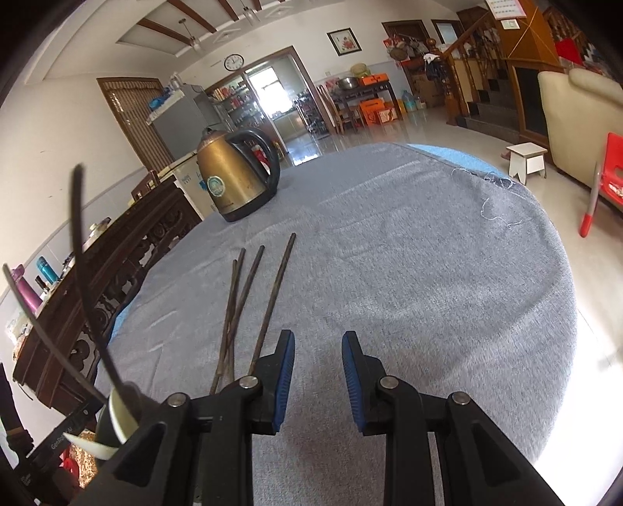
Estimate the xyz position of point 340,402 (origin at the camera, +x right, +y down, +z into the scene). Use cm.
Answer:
(1.8, 9.4, 15.7)

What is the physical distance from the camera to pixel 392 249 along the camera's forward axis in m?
0.250

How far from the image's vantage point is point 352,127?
3.672m

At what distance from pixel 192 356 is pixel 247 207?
0.362m

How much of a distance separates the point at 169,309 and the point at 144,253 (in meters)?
0.413

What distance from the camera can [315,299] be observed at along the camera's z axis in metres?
0.246

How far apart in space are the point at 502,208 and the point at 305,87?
15.837 feet

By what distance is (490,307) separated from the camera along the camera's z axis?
0.501ft

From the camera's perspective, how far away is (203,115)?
2235 mm

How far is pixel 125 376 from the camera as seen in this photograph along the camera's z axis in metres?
0.288

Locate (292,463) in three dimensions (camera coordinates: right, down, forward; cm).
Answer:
(-1.7, 13.7, 13.3)

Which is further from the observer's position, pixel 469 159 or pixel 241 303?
pixel 469 159

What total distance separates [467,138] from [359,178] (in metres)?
2.371

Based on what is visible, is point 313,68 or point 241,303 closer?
point 241,303

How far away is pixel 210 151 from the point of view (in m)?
0.448

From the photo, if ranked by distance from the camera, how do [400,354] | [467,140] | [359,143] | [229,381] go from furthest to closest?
[359,143]
[467,140]
[229,381]
[400,354]

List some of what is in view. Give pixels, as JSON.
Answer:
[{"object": "black bar", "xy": [58, 438]}]

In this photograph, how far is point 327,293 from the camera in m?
0.245
